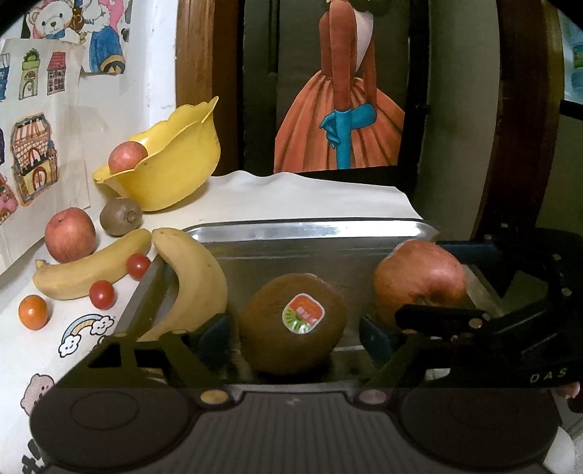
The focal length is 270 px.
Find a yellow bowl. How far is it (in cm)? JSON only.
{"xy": [183, 147], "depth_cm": 29.3}
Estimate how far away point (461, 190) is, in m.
1.040
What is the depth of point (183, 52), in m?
0.396
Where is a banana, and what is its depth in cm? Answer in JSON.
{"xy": [69, 280], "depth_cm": 18.3}
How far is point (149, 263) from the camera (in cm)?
22.6
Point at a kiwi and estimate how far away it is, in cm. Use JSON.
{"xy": [280, 343], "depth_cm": 12.4}
